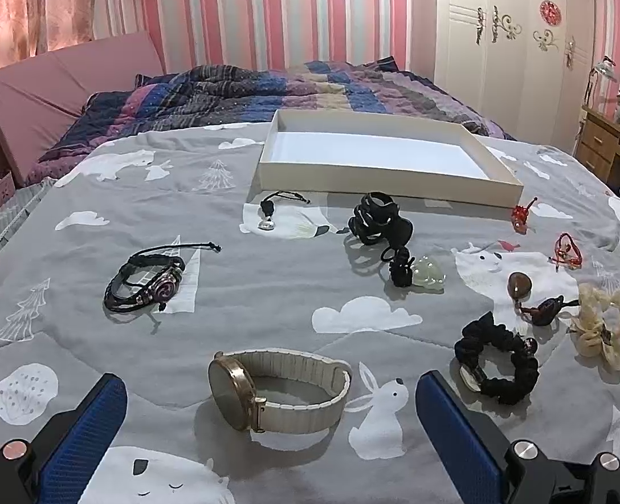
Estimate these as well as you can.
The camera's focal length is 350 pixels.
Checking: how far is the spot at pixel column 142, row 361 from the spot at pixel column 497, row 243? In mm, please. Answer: 347 mm
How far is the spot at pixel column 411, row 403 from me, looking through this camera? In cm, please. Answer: 19.8 cm
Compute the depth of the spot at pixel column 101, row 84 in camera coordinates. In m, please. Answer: 1.745 m
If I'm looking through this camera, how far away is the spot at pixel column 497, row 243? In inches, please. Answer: 13.2 in
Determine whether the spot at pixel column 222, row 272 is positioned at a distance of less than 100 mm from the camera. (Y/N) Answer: N
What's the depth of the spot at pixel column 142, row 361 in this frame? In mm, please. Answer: 210 mm
